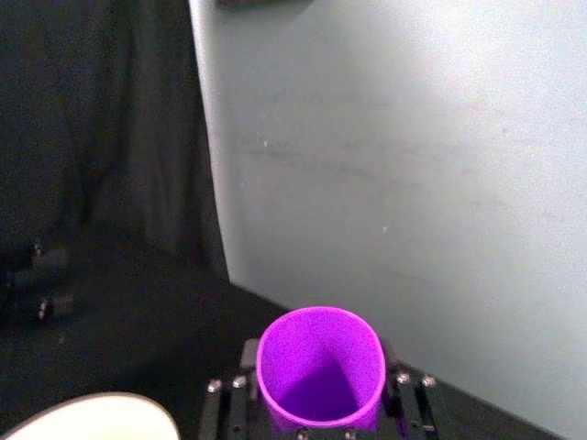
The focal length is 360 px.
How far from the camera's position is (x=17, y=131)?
716 millimetres

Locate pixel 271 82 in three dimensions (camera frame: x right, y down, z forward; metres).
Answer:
(-0.049, -0.307, 0.804)

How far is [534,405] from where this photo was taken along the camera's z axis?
0.642 m

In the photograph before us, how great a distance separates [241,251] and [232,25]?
0.582 m

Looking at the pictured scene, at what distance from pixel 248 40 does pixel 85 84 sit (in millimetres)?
366

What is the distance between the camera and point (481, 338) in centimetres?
66.5

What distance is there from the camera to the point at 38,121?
73.5 centimetres

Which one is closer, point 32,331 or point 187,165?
point 32,331

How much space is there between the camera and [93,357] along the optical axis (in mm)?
434

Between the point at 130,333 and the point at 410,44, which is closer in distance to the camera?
the point at 130,333

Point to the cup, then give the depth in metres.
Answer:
[320,371], 0.169 metres

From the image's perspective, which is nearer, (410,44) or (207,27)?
(410,44)

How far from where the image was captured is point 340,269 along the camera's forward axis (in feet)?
2.708

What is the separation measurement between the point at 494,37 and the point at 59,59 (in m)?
0.803

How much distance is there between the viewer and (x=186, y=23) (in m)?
0.808

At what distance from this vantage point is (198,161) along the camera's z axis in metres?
0.884

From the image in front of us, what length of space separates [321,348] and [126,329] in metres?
0.403

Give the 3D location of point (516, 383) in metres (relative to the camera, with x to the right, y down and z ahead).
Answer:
(0.406, 0.297, 0.649)
